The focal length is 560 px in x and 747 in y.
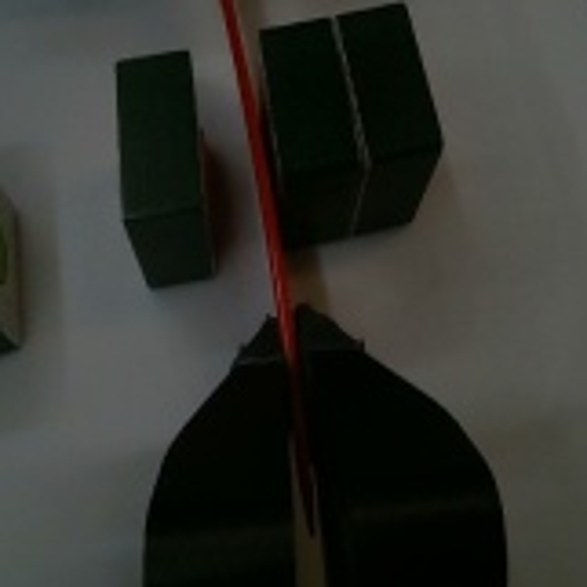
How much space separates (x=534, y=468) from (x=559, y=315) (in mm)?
36

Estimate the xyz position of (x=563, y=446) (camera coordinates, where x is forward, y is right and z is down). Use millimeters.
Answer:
(163, 77, 33)

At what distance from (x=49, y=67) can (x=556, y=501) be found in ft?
0.630

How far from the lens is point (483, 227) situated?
17.8 cm

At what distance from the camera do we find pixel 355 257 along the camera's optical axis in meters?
0.177

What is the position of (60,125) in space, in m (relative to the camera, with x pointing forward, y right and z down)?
(0.187, -0.080, -0.043)

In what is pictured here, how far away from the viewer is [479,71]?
19.2 centimetres

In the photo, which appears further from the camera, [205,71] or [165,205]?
[205,71]

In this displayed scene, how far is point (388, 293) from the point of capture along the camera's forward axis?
0.174m

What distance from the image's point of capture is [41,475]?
0.526ft

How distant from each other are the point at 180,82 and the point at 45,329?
0.237ft

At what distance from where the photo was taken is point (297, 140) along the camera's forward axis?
0.144 m

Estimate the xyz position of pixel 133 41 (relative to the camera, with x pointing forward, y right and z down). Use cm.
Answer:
(19.6, -5.7, -6.7)

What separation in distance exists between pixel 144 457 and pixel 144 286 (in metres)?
0.039

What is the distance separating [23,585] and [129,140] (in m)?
0.095

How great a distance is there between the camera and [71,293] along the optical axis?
0.571 feet

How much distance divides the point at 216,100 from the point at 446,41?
0.082 m

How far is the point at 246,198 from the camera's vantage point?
18.3 centimetres

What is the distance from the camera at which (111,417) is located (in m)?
0.165

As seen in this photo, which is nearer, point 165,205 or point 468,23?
point 165,205
